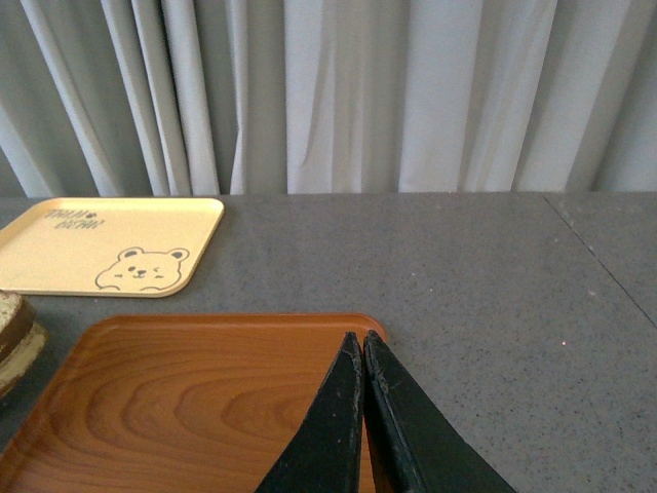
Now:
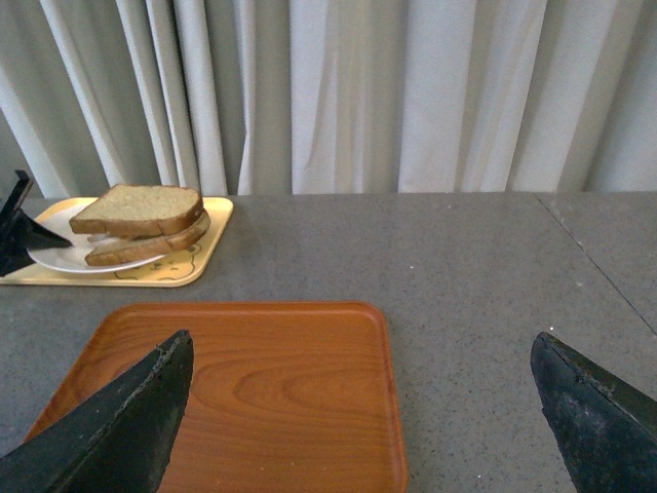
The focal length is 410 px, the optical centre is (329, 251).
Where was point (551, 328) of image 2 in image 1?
[563, 343]
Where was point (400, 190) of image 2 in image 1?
[401, 189]
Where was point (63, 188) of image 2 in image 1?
[45, 186]
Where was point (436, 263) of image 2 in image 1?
[439, 270]
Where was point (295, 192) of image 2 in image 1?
[290, 192]
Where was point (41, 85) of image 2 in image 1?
[19, 78]
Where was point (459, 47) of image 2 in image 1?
[465, 39]
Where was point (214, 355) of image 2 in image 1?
[201, 374]
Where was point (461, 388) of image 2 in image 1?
[468, 412]
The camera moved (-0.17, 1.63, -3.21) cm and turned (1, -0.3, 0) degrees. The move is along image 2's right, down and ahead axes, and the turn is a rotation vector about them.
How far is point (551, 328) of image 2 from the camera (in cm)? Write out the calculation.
In image 1: (563, 343)
Lens distortion: small
With the camera's turn undone = (563, 343) rotated by (-1, 0.3, 0) degrees = (567, 351)
Parallax in y = 351 - 328 = 23 px
Pixels from centre = 351 - 251 = 100 px
Depth = (focal length * move down - pixels from centre * move ahead) / parallax = (410 * 1.63 - 100 * (-3.21)) / 23 = (668.3 - (-321)) / 23 = 989.3 / 23 = 43.0 cm
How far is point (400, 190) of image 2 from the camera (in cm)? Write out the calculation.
In image 1: (401, 189)
Lens distortion: small
With the camera's turn undone = (401, 189) rotated by (-1, 0.3, 0) degrees = (403, 196)
Parallax in y = 196 - 190 = 6 px, too small to triangulate
Estimated depth: about 70.4 cm
